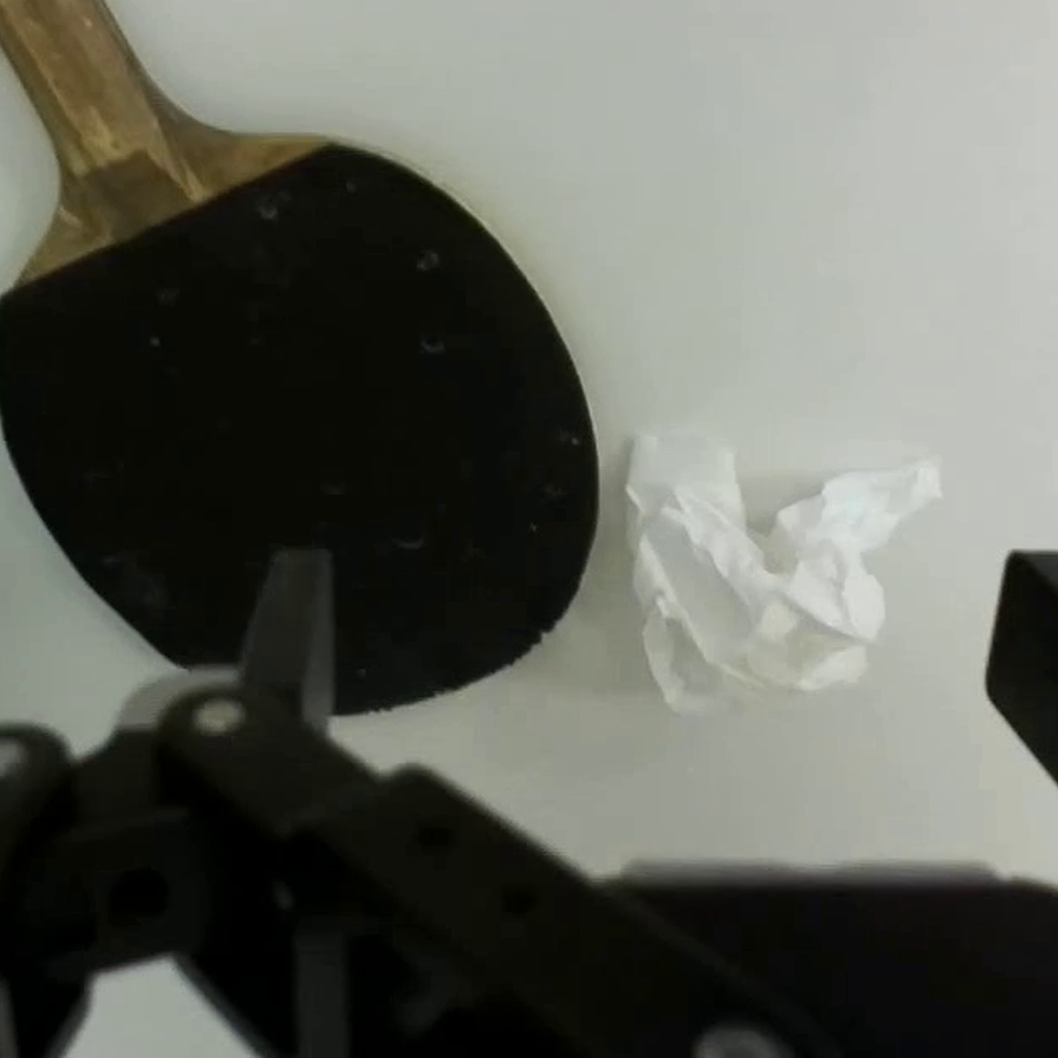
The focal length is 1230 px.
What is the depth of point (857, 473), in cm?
30.7
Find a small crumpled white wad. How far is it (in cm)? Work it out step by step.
Pixel: (755, 580)
Edge pixels: (632, 567), (882, 593)
Apparent size = √((882 - 632)² + (593 - 567)²) = 251 px
Actual size ≈ 5.7 cm
Distance from the camera = focal length × actual size / apparent size = 1230 × 5.7 / 251 = 27.9 cm
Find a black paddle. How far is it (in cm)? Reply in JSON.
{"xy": [302, 423], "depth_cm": 30.9}
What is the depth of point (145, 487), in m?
0.324
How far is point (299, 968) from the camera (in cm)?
9.8
